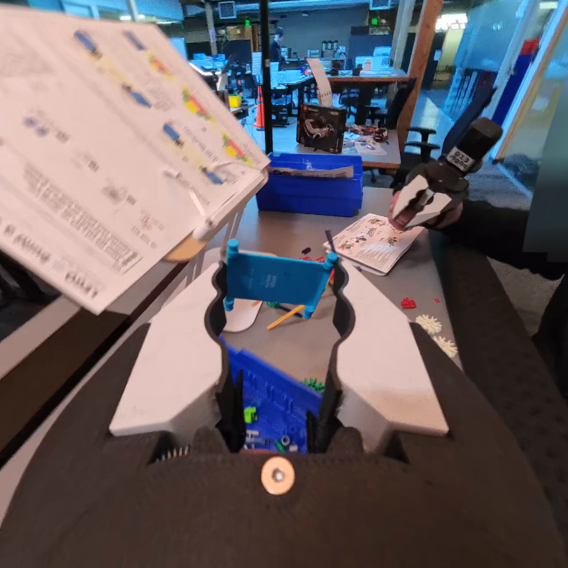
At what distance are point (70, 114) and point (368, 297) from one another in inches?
14.07

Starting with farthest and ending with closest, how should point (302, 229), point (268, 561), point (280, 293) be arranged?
point (302, 229)
point (280, 293)
point (268, 561)

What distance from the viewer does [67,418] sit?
61 millimetres

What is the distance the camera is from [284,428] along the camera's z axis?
297mm

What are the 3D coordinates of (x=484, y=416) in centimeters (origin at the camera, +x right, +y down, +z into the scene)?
(4.7, 3.1, 6.3)

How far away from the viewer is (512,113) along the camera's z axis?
11.540 ft

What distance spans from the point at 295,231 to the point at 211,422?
2.051ft

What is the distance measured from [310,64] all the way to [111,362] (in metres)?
2.54

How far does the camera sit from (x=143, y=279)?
20.91 inches

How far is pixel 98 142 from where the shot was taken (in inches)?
11.32

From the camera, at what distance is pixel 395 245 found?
1.896 ft

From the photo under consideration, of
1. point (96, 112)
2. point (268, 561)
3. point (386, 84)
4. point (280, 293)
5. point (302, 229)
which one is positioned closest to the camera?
point (268, 561)

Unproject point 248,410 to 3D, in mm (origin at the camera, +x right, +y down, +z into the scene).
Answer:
(-42, 148, 308)

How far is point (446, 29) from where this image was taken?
4633mm

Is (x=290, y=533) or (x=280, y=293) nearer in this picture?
(x=290, y=533)

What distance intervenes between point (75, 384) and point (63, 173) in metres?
0.29

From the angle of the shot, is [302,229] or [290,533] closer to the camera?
[290,533]

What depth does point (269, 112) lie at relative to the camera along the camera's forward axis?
1624 millimetres

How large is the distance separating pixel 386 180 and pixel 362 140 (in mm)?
1002

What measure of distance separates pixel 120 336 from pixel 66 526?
0.46m

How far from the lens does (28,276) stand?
1540 millimetres

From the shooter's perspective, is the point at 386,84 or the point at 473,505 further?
the point at 386,84

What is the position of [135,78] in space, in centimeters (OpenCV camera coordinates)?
(-20.3, -28.1, 37.0)
